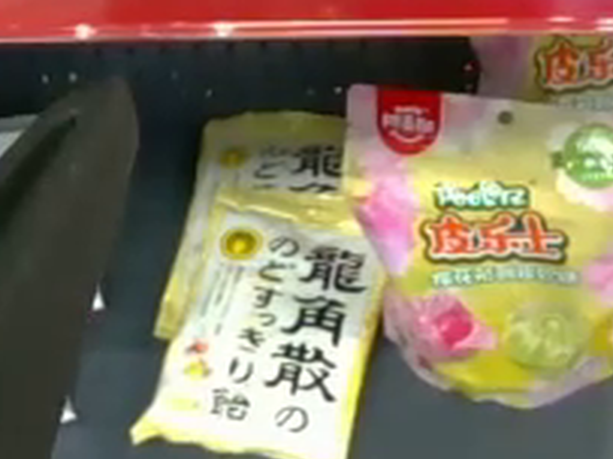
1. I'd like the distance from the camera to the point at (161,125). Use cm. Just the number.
77.4
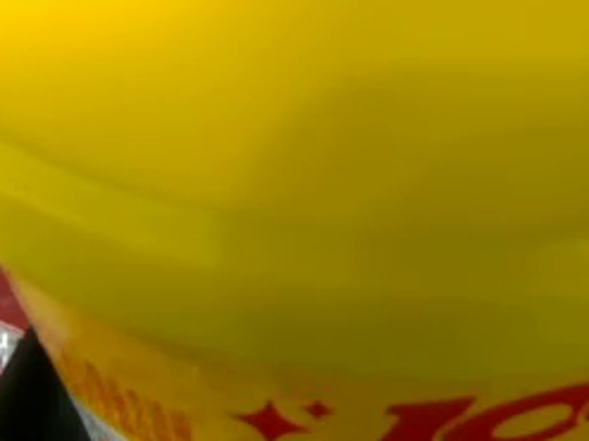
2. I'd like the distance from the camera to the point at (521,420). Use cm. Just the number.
5.2
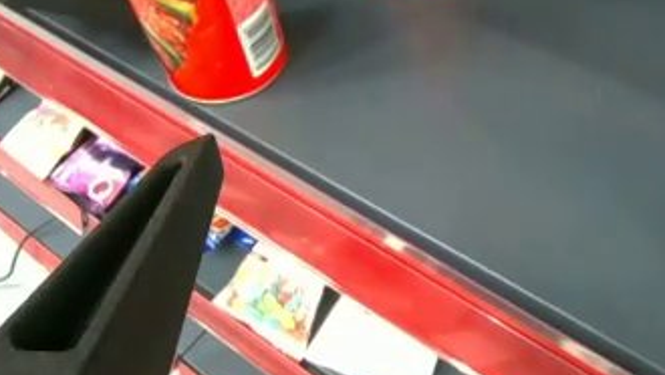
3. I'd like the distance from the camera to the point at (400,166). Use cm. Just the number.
31.0
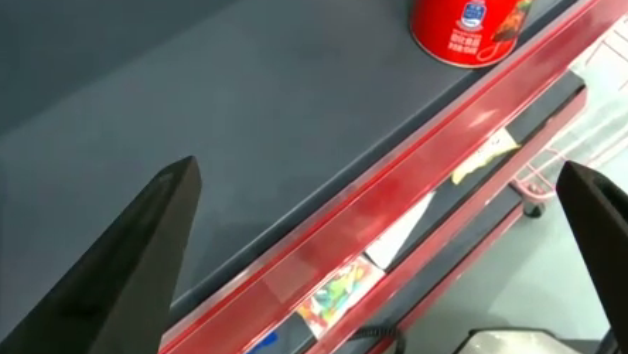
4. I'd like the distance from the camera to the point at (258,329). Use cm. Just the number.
23.2
